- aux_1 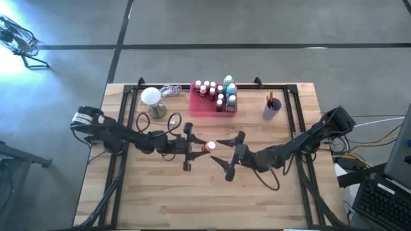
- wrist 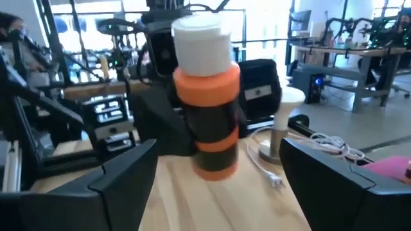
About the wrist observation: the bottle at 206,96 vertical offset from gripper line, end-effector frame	Up by 26 millimetres
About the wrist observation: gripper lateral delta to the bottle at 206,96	Left by 9 millimetres
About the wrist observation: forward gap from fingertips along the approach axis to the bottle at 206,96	8 millimetres
